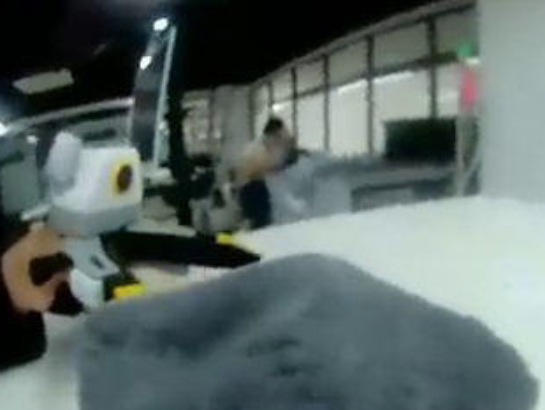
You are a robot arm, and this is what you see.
Compute the depth of pixel 289,271 in camera coordinates. Round it.
Answer: 21 cm
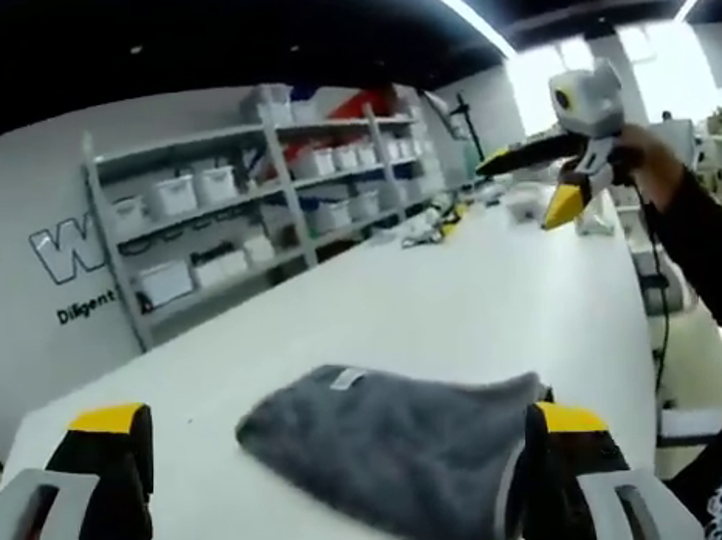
Compute the depth of pixel 298,418 in camera coordinates. Round it.
Answer: 35 cm
